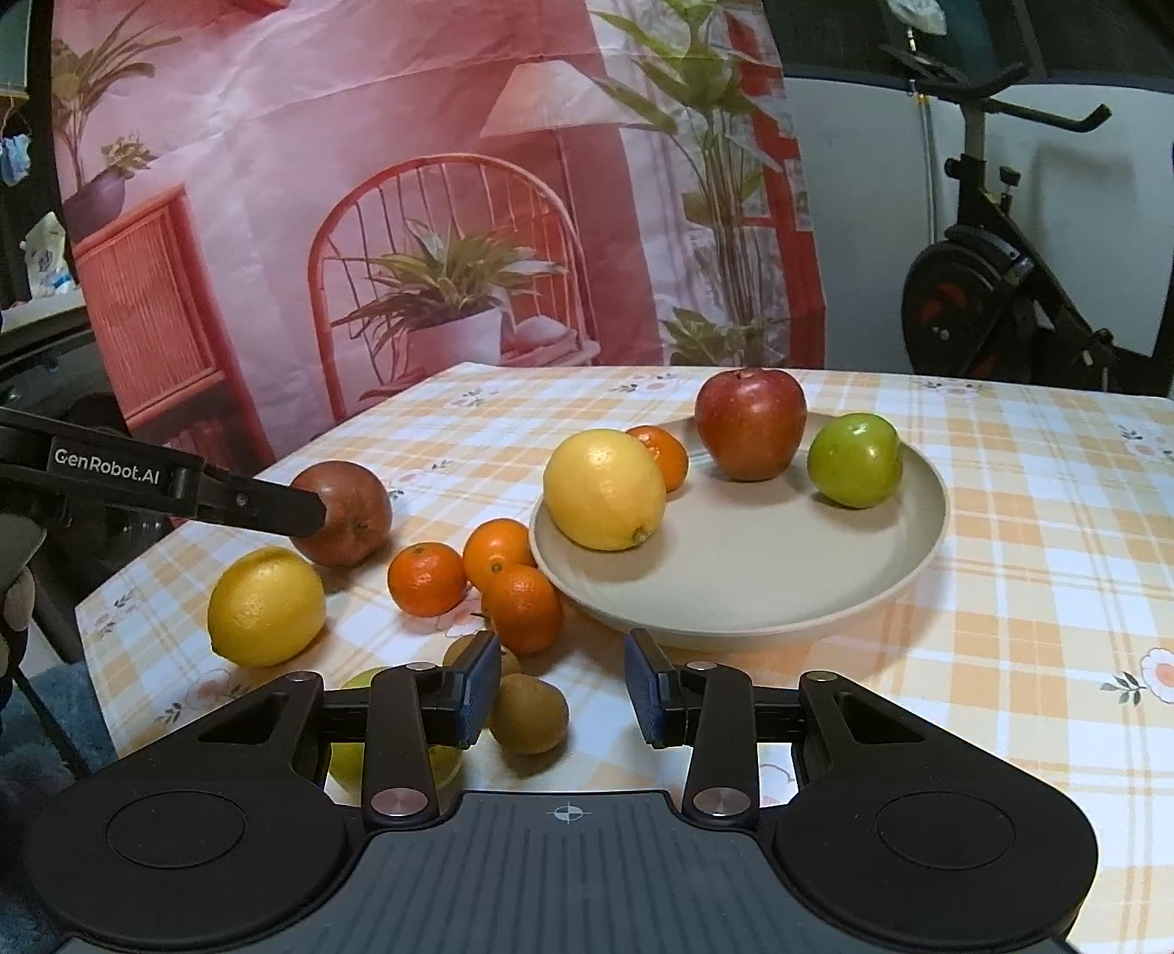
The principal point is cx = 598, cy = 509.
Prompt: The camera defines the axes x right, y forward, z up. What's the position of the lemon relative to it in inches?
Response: (0.7, 9.3, 0.4)

